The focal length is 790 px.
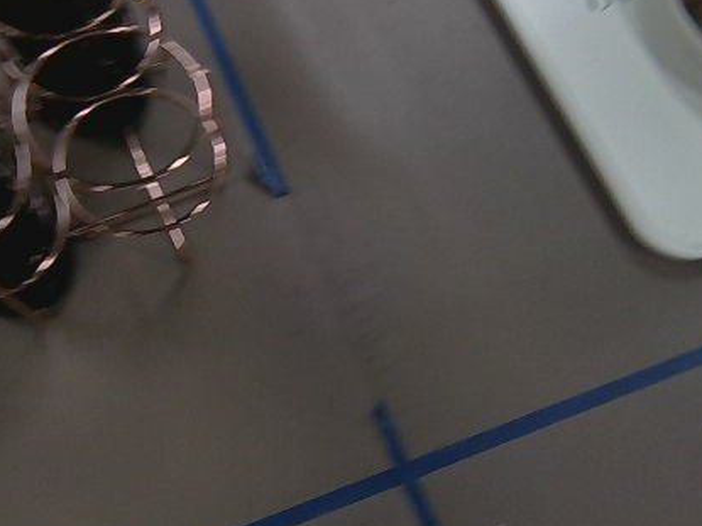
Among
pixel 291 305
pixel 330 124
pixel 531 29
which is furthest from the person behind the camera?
pixel 531 29

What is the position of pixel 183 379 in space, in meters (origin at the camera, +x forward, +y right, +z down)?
(0.431, -0.093, 0.065)

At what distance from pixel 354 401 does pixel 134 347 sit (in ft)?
0.414

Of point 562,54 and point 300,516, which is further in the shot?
point 562,54

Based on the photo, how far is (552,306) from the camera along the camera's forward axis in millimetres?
459

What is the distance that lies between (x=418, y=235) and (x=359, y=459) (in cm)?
13.4

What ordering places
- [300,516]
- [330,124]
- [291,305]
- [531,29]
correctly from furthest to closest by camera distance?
[531,29]
[330,124]
[291,305]
[300,516]

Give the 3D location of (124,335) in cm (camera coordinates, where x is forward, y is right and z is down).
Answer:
(43.7, -12.7, 4.1)

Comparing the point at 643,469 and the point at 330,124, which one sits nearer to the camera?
the point at 643,469

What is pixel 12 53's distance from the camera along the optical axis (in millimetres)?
417

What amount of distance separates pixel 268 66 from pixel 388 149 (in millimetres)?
94

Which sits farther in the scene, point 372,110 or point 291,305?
point 372,110

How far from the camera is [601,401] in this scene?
0.443 m

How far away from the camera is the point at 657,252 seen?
47.3cm

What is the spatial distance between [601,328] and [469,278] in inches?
3.15

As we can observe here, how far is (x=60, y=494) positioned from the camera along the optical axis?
0.409 meters

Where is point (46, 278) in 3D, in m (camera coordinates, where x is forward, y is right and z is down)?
(0.423, -0.166, 0.008)

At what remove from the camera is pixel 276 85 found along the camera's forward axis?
49.4 cm

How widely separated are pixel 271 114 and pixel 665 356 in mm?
272

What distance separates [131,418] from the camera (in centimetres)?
42.2

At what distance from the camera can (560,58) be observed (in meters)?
0.514

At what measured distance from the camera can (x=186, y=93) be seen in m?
0.485

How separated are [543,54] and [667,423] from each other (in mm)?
240
